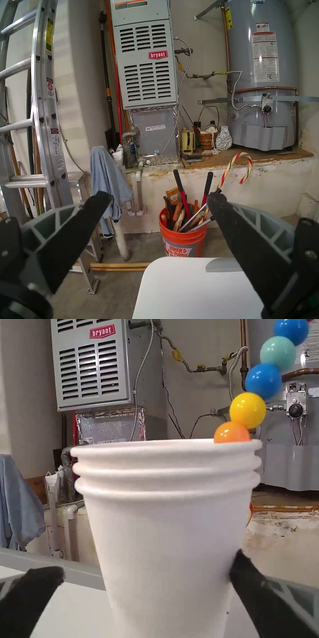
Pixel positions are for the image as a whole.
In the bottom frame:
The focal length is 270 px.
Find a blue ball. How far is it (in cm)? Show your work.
Location: (263, 378)
Edges: (257, 394), (272, 364)
Span in pixels = sqrt((272 - 257)^2 + (394 - 364)^2) = 34 px
Real span: about 1.6 cm
Depth = focal length * real span / span in pixels = 270 * 1.6 / 34 = 12.7 cm
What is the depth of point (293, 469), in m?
1.031
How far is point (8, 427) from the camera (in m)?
1.280
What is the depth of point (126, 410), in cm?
126.3
